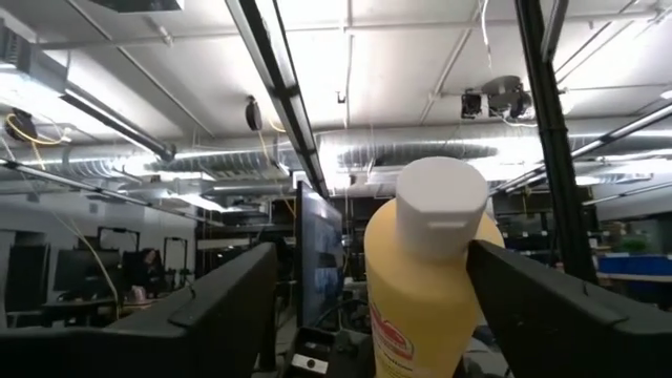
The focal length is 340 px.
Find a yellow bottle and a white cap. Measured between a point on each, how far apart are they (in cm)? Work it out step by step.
Yellow bottle: at (423, 227), depth: about 9.9 cm
White cap: at (442, 185), depth: about 10.1 cm
Offset in the image plane: about 1.4 cm
Depth offset = 10.1 - 9.9 = 0.2 cm
Straight-line distance = sqrt(offset in the image plane^2 + depth offset^2) = sqrt(1.4^2 + 0.2^2) = 1.4 cm
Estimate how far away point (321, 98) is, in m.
3.366
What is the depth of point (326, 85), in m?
3.172
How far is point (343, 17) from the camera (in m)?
2.399
